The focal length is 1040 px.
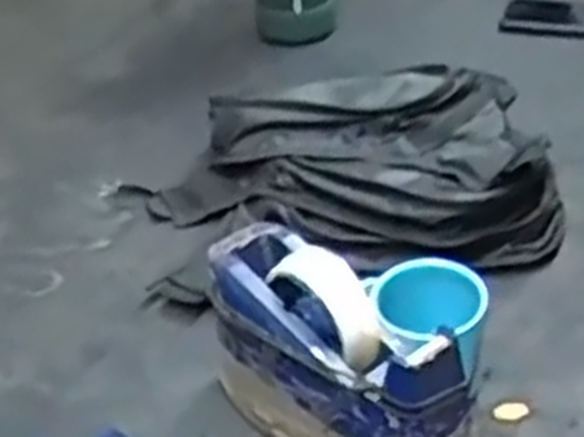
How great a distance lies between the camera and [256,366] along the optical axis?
66.6 cm

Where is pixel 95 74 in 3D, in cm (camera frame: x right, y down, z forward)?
(-22.1, -16.1, 117.8)

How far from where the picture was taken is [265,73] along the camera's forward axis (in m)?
1.149

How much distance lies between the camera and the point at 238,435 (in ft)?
2.259

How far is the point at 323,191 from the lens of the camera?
855 millimetres

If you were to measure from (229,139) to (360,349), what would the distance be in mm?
337

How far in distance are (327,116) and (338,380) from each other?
329 mm

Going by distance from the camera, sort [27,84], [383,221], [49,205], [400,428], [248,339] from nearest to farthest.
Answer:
1. [400,428]
2. [248,339]
3. [383,221]
4. [49,205]
5. [27,84]

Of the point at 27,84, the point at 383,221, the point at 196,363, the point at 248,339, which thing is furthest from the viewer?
the point at 27,84

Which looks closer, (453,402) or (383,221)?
(453,402)

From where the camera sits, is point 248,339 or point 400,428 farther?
point 248,339

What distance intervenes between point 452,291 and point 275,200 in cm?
23.2

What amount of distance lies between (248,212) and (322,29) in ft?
1.290

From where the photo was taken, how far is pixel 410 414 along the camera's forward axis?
572mm

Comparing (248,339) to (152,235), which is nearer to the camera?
(248,339)

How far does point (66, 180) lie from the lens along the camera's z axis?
3.241ft

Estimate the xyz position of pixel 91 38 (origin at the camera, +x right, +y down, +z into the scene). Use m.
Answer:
(-0.240, -0.215, 1.261)

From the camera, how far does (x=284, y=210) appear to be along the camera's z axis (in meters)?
0.869

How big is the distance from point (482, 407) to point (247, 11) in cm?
70.8

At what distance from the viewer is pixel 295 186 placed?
87.0 centimetres

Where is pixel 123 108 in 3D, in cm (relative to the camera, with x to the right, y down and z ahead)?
(-17.7, -11.6, 110.6)

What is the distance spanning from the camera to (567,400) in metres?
0.694
